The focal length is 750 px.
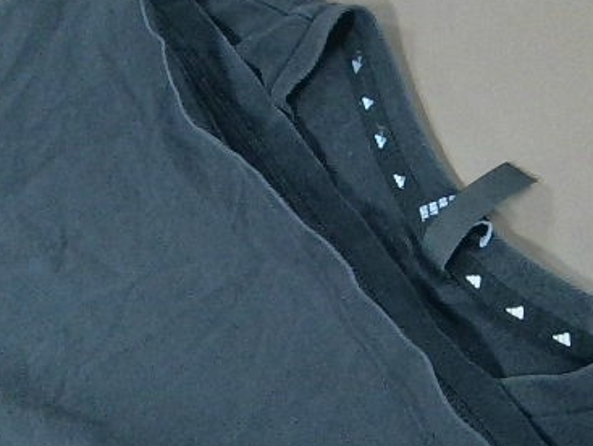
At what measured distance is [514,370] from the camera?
27.0cm

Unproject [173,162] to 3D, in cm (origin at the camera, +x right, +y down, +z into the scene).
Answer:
(-5.9, -2.9, 36.6)

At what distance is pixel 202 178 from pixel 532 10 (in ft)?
0.531

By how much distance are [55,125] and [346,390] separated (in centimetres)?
22.6

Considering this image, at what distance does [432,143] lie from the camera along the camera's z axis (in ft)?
1.038

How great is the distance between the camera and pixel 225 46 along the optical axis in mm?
368

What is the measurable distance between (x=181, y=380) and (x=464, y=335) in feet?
0.417

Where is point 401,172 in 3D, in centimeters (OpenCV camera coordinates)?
(4.4, -2.1, 31.4)

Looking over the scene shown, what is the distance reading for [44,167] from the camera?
40.6 centimetres

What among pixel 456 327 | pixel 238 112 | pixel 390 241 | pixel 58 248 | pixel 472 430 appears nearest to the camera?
pixel 472 430

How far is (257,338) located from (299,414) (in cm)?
3.8

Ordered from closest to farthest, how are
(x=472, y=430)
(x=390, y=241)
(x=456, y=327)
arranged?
(x=472, y=430), (x=456, y=327), (x=390, y=241)

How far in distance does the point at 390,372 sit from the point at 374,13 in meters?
0.168

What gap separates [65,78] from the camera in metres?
0.417

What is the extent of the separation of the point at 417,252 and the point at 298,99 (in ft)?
0.326

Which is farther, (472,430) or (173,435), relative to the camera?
(173,435)

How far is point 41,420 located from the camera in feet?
1.168

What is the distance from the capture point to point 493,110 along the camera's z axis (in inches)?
12.08

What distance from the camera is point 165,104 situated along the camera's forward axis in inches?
14.82

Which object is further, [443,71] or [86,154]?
[86,154]

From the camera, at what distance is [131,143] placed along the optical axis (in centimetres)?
38.2

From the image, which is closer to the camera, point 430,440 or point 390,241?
point 430,440

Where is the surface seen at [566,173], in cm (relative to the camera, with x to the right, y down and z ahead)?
(10.3, -1.9, 28.5)
